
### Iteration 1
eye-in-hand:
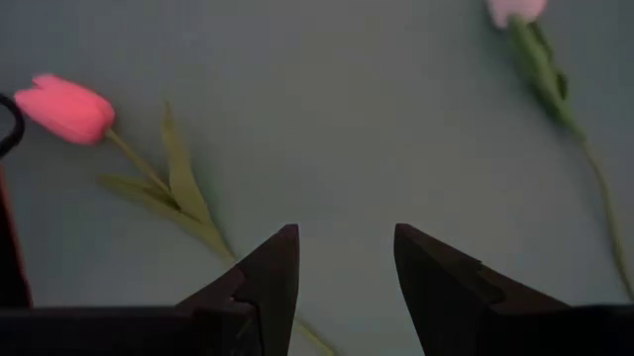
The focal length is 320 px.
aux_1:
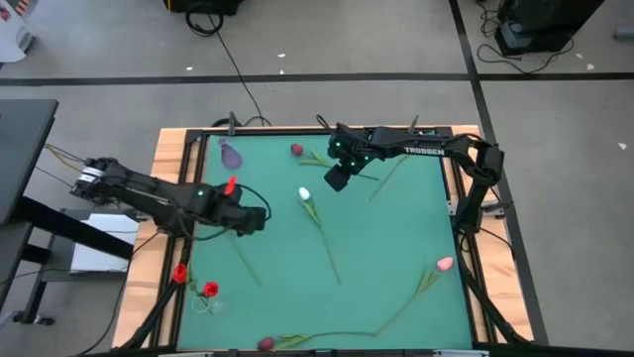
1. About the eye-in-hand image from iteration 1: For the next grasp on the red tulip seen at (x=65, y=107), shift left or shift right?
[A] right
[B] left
B
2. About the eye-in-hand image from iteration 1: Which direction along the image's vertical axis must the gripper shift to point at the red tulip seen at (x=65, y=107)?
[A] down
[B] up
B

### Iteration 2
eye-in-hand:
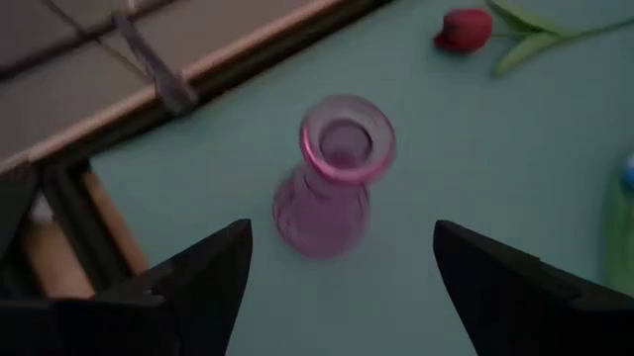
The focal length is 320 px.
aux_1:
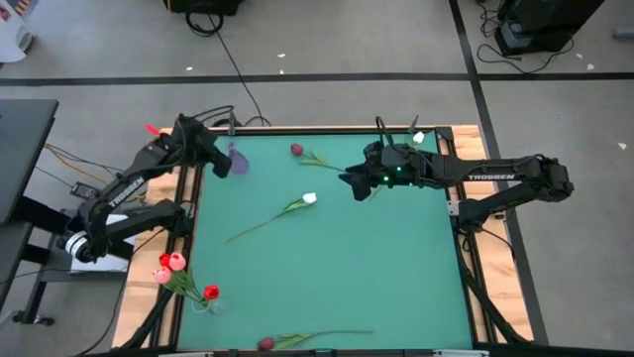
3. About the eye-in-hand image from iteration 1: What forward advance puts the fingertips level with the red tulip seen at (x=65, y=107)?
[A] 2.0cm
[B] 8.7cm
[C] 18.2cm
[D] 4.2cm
B
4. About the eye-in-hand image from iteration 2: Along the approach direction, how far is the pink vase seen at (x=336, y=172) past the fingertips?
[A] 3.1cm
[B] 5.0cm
A
